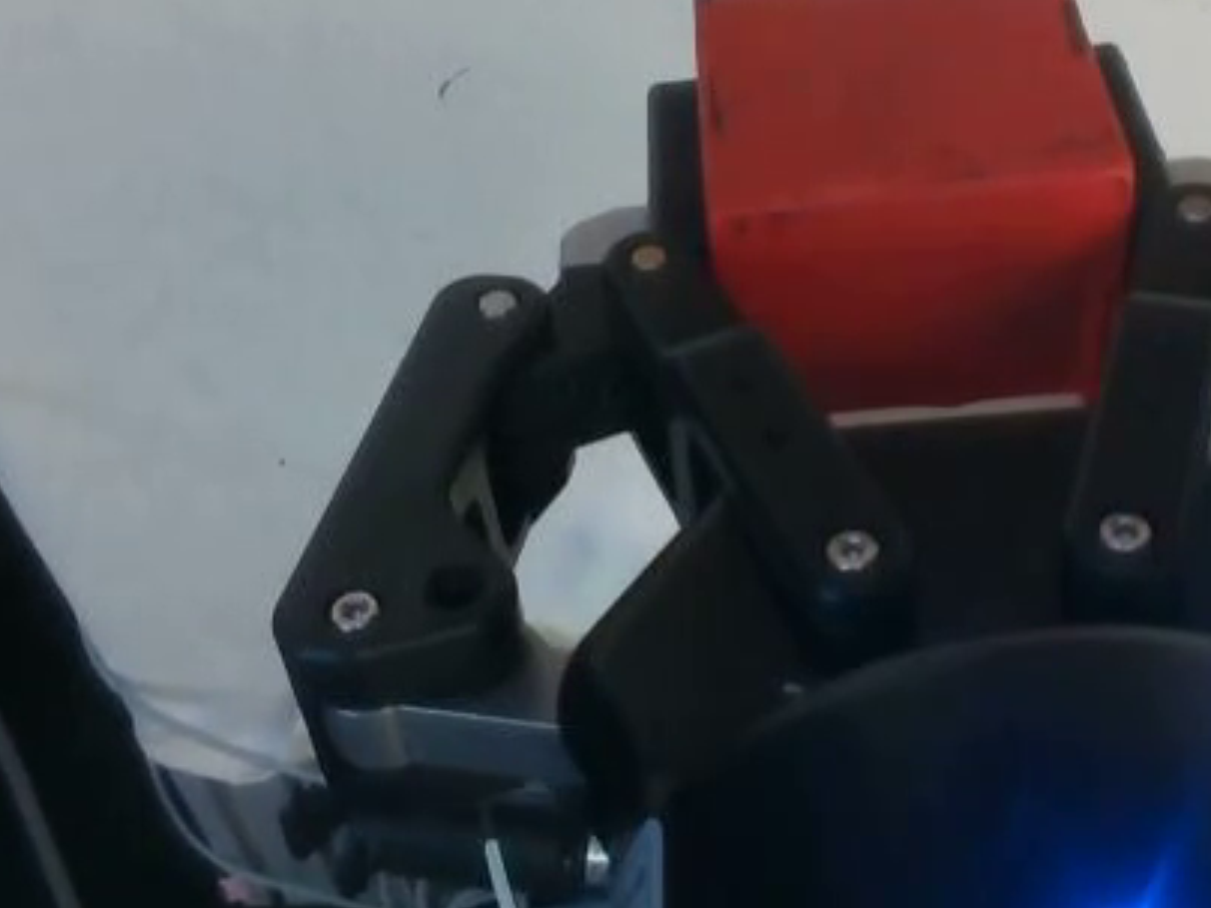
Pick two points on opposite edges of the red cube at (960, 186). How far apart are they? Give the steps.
Real size ≈ 4.1 cm
Edge pixels: (707, 206), (1134, 173)
Size in pixels = √((1134 - 707)² + (206 - 173)²) = 428 px
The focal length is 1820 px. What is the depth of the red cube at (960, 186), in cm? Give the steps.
Depth = focal length × real size / size in pixels = 1820 × 4.1 / 428 = 17.4 cm
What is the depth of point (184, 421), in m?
0.73
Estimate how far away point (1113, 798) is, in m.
0.11
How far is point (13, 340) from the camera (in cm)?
69.2
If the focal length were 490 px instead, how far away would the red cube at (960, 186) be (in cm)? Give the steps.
Depth = focal length × real size / size in pixels = 490 × 4.1 / 428 = 4.7 cm
